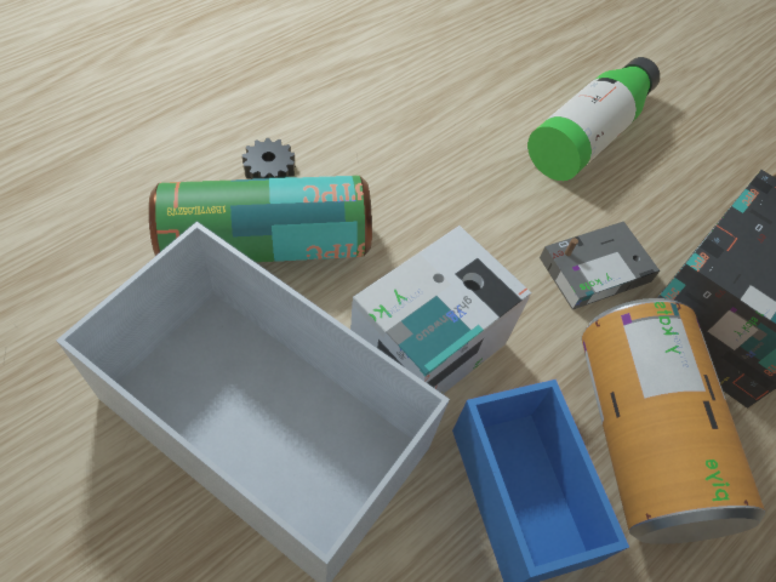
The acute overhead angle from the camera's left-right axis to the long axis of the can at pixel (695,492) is 86 degrees.
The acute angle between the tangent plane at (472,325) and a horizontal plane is 0 degrees.
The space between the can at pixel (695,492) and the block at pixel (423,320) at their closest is 4 centimeters.
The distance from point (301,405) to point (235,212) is 12 centimeters.
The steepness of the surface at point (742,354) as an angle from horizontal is 90 degrees.
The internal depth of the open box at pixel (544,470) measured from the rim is 4 centimeters.
